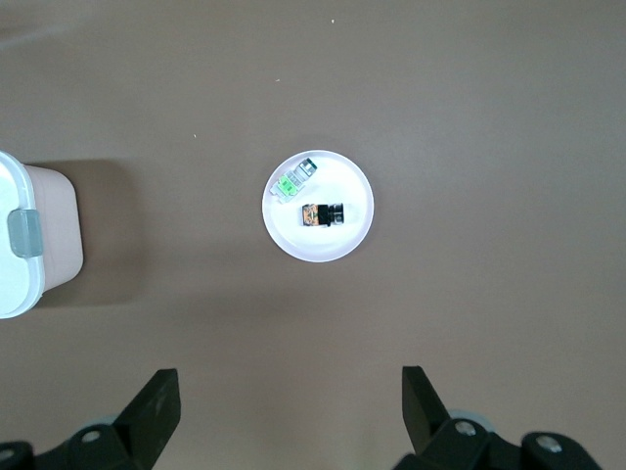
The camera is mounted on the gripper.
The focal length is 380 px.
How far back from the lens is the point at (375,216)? Around 64.2cm.
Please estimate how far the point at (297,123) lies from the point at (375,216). Around 20.2cm.
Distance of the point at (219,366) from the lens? Around 68.3cm.
